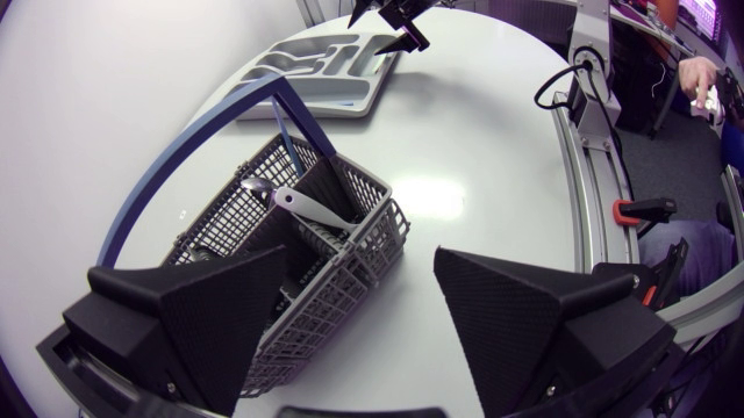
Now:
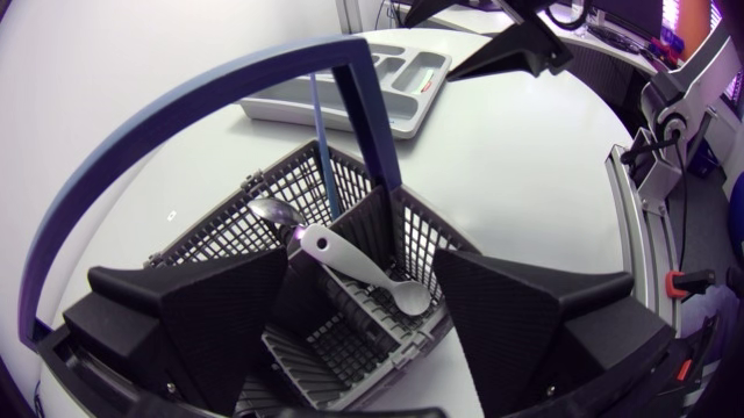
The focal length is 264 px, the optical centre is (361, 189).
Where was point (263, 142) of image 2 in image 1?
[247, 138]
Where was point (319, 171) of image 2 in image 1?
[287, 154]
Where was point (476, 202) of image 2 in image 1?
[422, 159]
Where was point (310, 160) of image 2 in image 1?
[280, 148]
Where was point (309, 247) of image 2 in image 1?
[281, 202]
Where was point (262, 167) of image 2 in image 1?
[247, 159]
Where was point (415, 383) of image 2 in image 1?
[381, 308]
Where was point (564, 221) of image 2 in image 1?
[504, 165]
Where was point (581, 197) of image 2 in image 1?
[523, 143]
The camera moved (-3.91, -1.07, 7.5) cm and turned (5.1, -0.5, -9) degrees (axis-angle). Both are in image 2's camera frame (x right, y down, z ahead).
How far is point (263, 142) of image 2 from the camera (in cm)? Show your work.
Match in image 1: (247, 138)
Lens distortion: too large to triangulate
Estimated depth ≈ 41.9 cm
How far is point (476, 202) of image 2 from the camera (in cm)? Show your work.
Match in image 1: (422, 159)
Lens distortion: too large to triangulate
Estimated depth ≈ 27.4 cm
